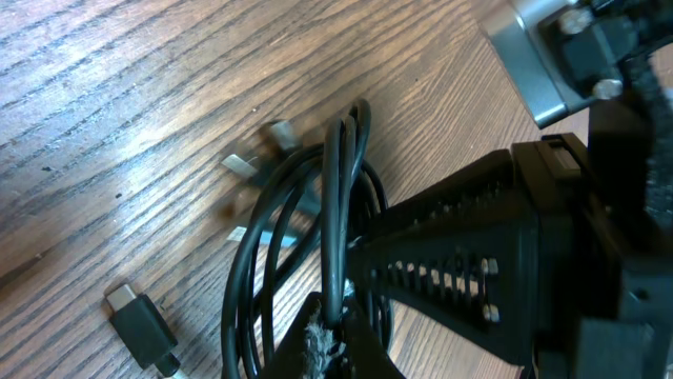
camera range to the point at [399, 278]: 14.2cm
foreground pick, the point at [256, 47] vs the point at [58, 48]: the point at [58, 48]
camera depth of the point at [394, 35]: 21.4cm
